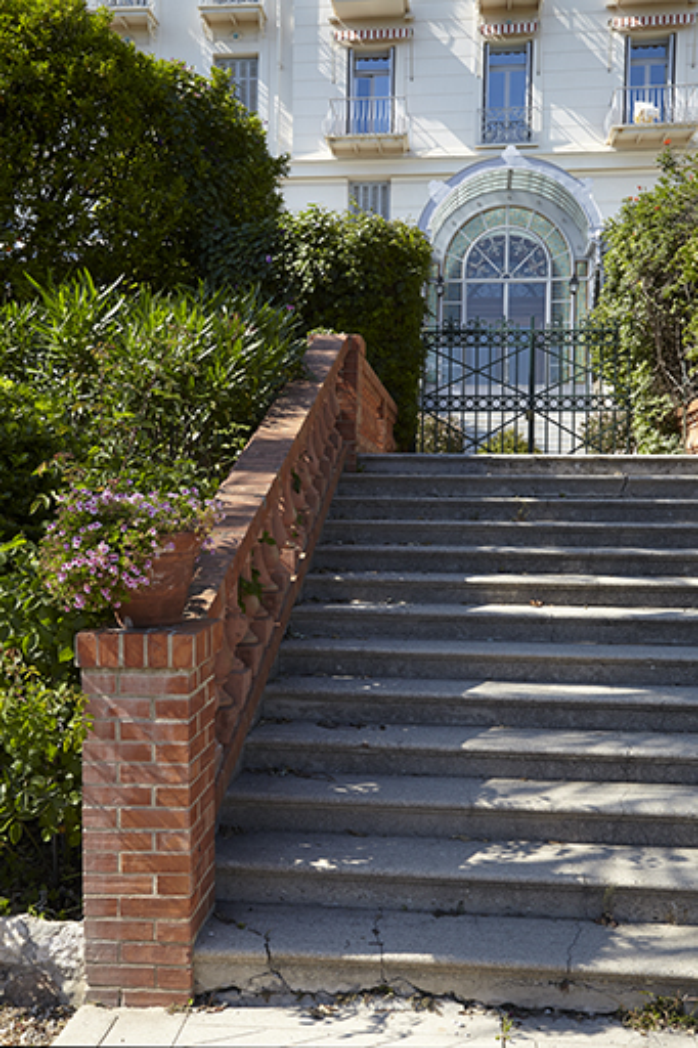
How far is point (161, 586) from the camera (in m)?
2.52
